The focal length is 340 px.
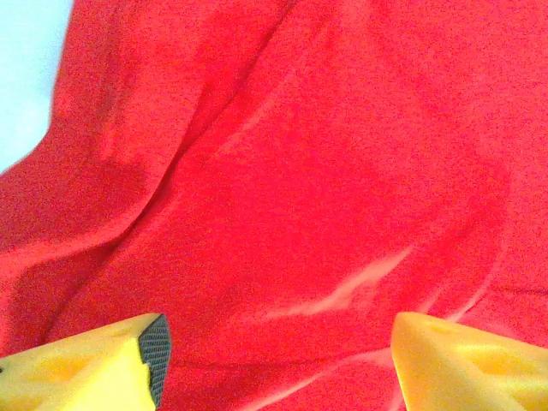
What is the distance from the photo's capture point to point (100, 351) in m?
0.07

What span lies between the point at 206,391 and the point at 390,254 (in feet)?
0.38

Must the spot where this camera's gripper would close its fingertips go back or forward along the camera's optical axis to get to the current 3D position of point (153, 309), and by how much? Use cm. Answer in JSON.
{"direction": "forward", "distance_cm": 4.7}

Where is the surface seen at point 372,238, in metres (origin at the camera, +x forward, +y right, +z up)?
(0.184, 0.054, -0.018)

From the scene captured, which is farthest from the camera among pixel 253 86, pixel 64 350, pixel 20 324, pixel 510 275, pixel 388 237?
pixel 510 275

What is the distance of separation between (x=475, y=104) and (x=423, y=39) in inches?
2.25

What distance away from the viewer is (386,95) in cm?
19.4

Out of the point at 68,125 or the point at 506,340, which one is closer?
the point at 506,340

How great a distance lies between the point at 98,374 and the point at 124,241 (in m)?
0.09

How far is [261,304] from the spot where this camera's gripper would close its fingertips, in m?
0.07

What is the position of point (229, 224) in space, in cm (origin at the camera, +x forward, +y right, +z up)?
(15.5, -2.1, -0.9)

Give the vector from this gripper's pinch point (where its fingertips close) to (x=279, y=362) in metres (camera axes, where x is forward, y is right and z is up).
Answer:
(0.066, 0.001, -0.040)

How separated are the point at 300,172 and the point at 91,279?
10.5 centimetres

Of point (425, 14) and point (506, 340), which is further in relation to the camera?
point (425, 14)

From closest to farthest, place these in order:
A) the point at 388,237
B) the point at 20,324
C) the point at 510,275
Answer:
the point at 20,324, the point at 388,237, the point at 510,275

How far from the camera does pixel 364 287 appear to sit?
18.2 centimetres

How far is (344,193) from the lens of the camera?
179 mm

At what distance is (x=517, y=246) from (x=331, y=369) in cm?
16.1

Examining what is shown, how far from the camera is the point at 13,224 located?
0.407 feet

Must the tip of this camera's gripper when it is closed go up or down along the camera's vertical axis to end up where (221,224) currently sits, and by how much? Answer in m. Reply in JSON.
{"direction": "up", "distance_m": 0.026}

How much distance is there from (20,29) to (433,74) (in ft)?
0.70

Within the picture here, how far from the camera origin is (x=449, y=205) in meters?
0.21

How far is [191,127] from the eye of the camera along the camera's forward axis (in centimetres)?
15.1

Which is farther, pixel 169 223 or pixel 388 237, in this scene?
pixel 388 237

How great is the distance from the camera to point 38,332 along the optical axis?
0.414 feet

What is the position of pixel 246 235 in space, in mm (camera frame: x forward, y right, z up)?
(158, -13, -14)

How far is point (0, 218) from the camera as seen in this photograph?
12.3 centimetres
